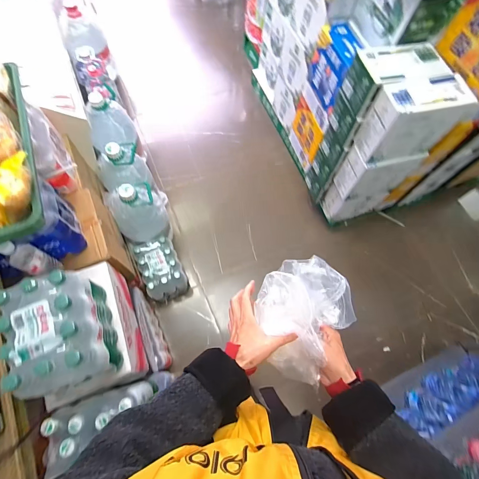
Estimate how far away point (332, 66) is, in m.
1.145
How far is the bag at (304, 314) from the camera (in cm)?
48.1
